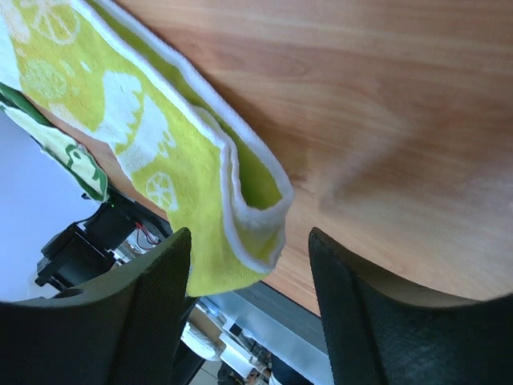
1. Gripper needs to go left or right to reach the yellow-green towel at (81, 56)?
For the yellow-green towel at (81, 56), it's left.
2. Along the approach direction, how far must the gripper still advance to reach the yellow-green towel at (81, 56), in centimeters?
8.2 centimeters.
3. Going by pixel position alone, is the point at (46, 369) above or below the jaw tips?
The point at (46, 369) appears below the jaw tips in the image.
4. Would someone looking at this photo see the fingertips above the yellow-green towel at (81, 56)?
No.
